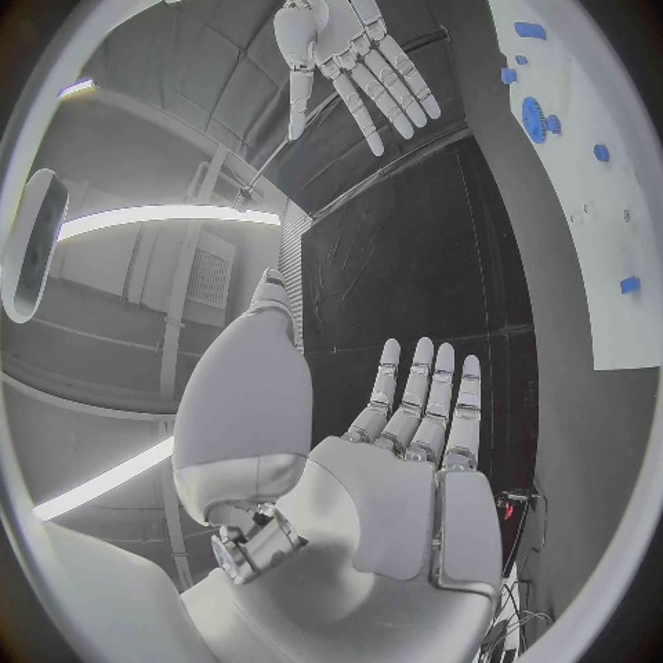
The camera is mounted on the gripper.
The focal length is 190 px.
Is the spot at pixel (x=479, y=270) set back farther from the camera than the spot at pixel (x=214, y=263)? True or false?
false
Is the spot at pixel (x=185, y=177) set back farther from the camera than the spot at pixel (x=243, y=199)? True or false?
true
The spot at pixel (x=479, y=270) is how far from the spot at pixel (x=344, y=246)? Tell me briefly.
That's roughly 31.4 inches.
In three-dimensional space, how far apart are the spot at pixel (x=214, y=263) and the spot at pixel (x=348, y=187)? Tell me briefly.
Straight line: 68.6 inches.
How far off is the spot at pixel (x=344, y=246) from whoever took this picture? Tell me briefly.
About 45.7 inches.
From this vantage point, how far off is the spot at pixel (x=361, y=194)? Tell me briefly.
Maybe 42.4 inches.
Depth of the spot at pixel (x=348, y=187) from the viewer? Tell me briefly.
46.8 inches or so.
